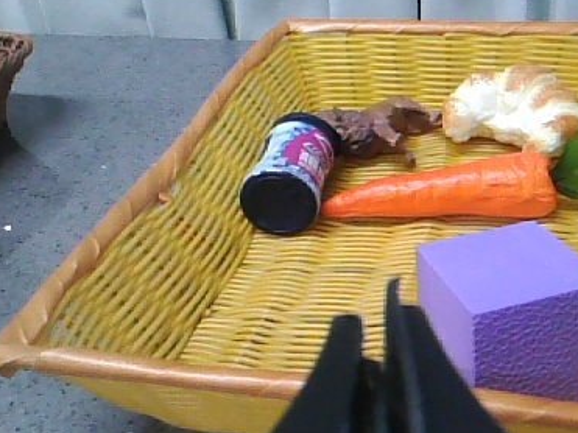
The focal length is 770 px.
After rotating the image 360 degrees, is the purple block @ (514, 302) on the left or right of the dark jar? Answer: Right
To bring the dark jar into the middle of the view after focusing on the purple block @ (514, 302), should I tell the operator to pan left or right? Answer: Left
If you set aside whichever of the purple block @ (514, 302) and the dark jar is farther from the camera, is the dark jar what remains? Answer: No
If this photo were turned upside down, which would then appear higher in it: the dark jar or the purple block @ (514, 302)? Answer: The purple block
